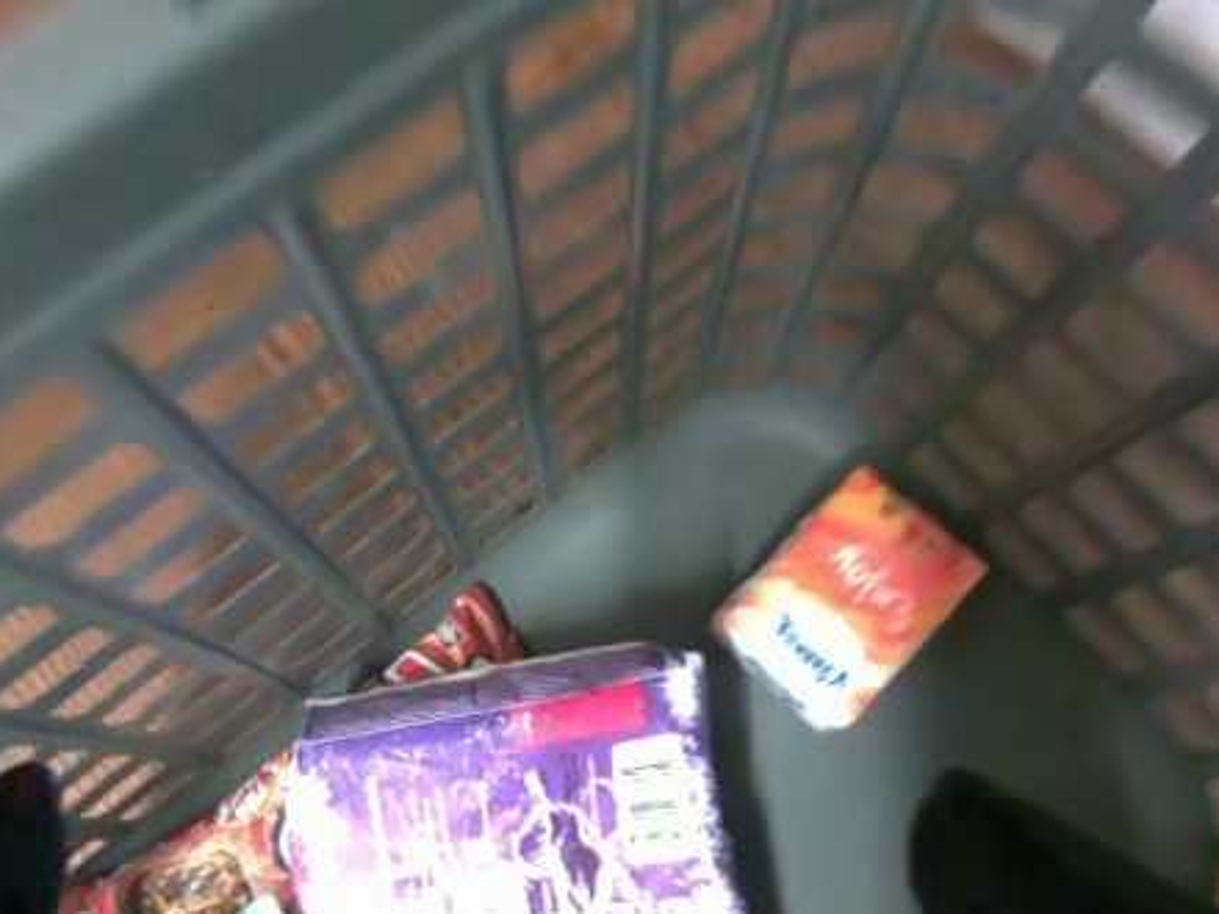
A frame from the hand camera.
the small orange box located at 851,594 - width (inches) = 2.2
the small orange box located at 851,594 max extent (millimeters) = 80
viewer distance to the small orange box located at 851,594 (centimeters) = 30.0
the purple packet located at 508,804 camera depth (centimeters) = 24.4
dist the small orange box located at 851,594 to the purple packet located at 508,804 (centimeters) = 13.9
